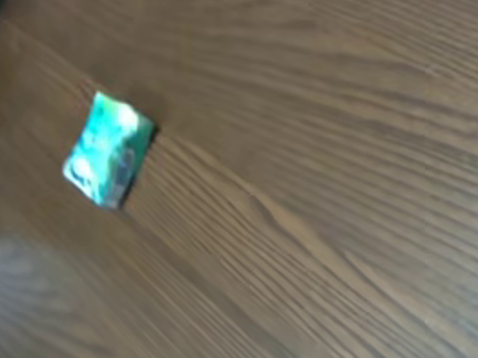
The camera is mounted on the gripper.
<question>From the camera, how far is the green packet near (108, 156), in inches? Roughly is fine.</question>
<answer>17 inches</answer>
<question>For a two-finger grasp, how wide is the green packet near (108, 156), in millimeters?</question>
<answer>48 millimeters</answer>
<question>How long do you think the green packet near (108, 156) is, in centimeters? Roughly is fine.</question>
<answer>7 centimeters</answer>
